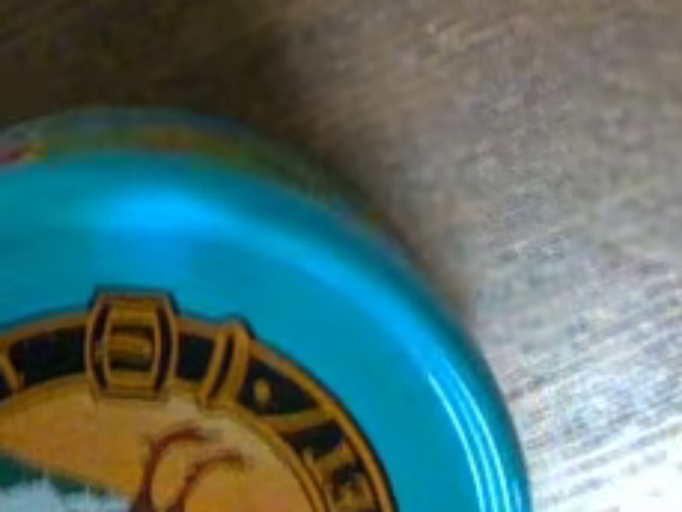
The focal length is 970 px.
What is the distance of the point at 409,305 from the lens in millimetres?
82

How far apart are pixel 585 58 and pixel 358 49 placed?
2.6 centimetres

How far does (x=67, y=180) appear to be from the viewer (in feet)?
0.247

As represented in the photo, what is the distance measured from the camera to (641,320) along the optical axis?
12.3 cm

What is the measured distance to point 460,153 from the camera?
0.114 metres

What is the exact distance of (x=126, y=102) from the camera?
0.105 meters

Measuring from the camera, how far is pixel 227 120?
4.22 inches

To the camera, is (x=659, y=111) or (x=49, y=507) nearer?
(x=49, y=507)

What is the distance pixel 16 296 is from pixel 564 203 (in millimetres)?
67

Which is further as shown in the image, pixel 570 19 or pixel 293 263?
pixel 570 19

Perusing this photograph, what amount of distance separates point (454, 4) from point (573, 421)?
0.053m

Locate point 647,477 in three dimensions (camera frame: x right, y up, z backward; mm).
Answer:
(37, -27, -128)

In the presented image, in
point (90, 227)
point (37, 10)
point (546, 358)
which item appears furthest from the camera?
point (546, 358)

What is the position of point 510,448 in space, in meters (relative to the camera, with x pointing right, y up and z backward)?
(0.014, -0.017, -0.088)

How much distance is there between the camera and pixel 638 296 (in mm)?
122

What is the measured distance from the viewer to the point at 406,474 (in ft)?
0.282
